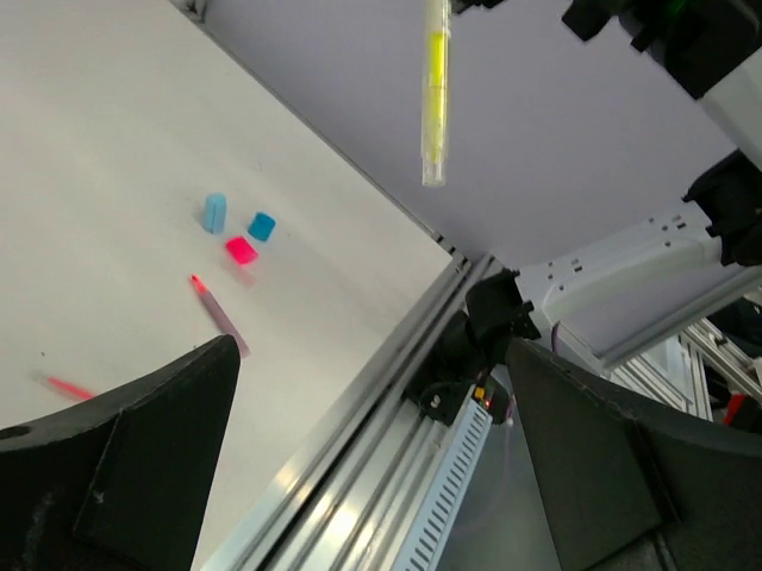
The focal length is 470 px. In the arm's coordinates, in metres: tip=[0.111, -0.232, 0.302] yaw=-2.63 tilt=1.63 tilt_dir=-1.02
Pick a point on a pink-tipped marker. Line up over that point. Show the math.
Pink-tipped marker: at (75, 391)
Where the gripper would land: (168, 562)
Gap right in the image ≈ -0.107 m
Gap up in the image ≈ 0.106 m
Image right, in the arm's axes = (cos(yaw), sin(yaw)) = (cos(-2.63), sin(-2.63)) = (-0.872, -0.490)
Image up, in the arm's axes = (-sin(yaw), cos(yaw)) = (0.490, -0.872)
Move = gap right × image right + gap up × image up = -0.107 × (-0.872, -0.490) + 0.106 × (0.490, -0.872) = (0.145, -0.040) m
New position = tip + move = (0.111, -0.232) + (0.145, -0.040) = (0.256, -0.272) m
Length of the move = √(0.145² + (-0.040)²) = 0.150 m
Lined up before the move (within 0.02 m)? 0.150 ≥ 0.02, so no
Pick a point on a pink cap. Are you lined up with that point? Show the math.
Pink cap: at (244, 255)
Where the gripper would land: (168, 562)
Gap right in the image ≈ -0.017 m (measured parallel to the ground, though from here the point appears right of the landing spot)
Gap up in the image ≈ 0.310 m
Image right, in the arm's axes = (cos(yaw), sin(yaw)) = (cos(-2.63), sin(-2.63)) = (-0.872, -0.490)
Image up, in the arm's axes = (-sin(yaw), cos(yaw)) = (0.490, -0.872)
Move = gap right × image right + gap up × image up = -0.017 × (-0.872, -0.490) + 0.310 × (0.490, -0.872) = (0.167, -0.262) m
New position = tip + move = (0.111, -0.232) + (0.167, -0.262) = (0.278, -0.494) m
Length of the move = √(0.167² + (-0.262)²) = 0.311 m
Lined up (within 0.02 m)? 0.311 ≥ 0.02, so no
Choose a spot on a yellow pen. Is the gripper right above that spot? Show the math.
Yellow pen: at (437, 98)
Where the gripper would land: (168, 562)
Gap right in the image ≈ -0.010 m (measured parallel to the ground, though from here the point appears right of the landing spot)
Gap up in the image ≈ 0.066 m
Image right, in the arm's axes = (cos(yaw), sin(yaw)) = (cos(-2.63), sin(-2.63)) = (-0.872, -0.490)
Image up, in the arm's axes = (-sin(yaw), cos(yaw)) = (0.490, -0.872)
Move = gap right × image right + gap up × image up = -0.010 × (-0.872, -0.490) + 0.066 × (0.490, -0.872) = (0.041, -0.053) m
New position = tip + move = (0.111, -0.232) + (0.041, -0.053) = (0.152, -0.285) m
Length of the move = √(0.041² + (-0.053)²) = 0.067 m
Lined up (within 0.02 m)? 0.067 ≥ 0.02, so no
